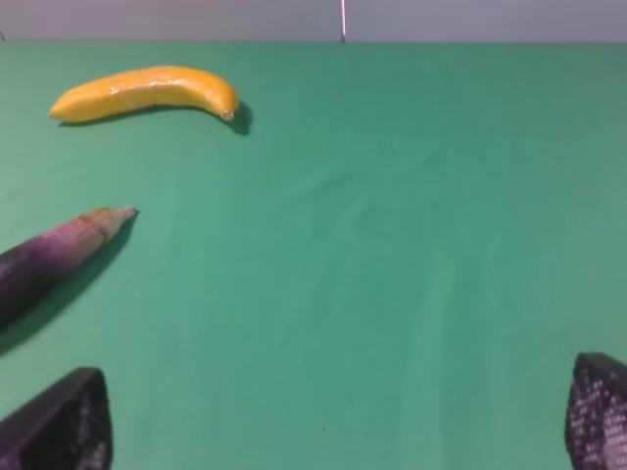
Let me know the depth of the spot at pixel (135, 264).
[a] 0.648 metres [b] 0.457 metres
b

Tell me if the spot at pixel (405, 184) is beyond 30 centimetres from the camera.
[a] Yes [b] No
a

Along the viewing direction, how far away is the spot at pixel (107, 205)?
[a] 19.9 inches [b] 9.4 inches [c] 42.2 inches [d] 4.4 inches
a

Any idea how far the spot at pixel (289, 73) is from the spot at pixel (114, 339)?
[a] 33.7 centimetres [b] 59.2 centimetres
a

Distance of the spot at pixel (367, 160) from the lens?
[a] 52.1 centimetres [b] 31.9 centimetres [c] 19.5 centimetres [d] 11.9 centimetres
a

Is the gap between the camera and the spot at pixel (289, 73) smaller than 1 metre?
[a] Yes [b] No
a

